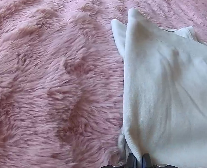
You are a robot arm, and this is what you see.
Looking at this photo, what's the depth of the fluffy pink bedspread at (30, 61), in cm? Roughly is fine. Answer: about 20 cm
how far away is the white T-shirt at (189, 97) from the fluffy pink bedspread at (30, 61)
Answer in cm. Roughly is fine. Answer: about 19 cm
Does the white T-shirt at (189, 97) or the spot at (166, 134) sit farther from the camera? Answer: the white T-shirt at (189, 97)
What distance is the spot at (48, 62) from the camera at, in cm? Roughly is fine. Answer: about 20 cm
